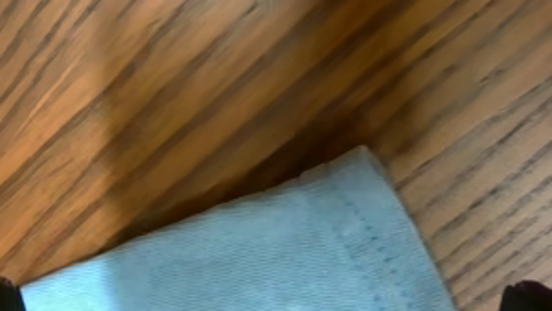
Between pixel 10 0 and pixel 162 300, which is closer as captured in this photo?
pixel 10 0

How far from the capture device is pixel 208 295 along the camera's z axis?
5.71 inches

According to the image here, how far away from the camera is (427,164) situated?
0.416ft

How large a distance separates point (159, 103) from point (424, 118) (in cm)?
5.5

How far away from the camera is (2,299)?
0.09 metres

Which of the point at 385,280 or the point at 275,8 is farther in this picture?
the point at 385,280

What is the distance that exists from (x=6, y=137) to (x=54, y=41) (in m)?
0.03

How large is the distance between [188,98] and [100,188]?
31mm

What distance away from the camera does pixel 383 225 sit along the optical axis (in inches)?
5.18

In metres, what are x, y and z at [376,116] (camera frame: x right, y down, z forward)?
(0.021, -0.008, 0.124)

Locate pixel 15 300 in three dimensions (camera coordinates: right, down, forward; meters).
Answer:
(-0.041, 0.023, 0.096)

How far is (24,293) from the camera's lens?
15.0cm

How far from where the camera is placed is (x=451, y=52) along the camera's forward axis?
0.383ft

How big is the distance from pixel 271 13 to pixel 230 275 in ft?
0.20

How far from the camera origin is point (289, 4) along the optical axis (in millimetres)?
116

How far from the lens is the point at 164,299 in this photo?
147 mm

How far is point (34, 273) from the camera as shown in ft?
0.49

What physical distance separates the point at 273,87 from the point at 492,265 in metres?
0.06

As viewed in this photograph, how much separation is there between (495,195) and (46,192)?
10.0 centimetres

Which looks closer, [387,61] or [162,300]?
[387,61]

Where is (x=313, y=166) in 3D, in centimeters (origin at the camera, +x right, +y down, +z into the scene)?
(0.8, 0.2, 12.9)
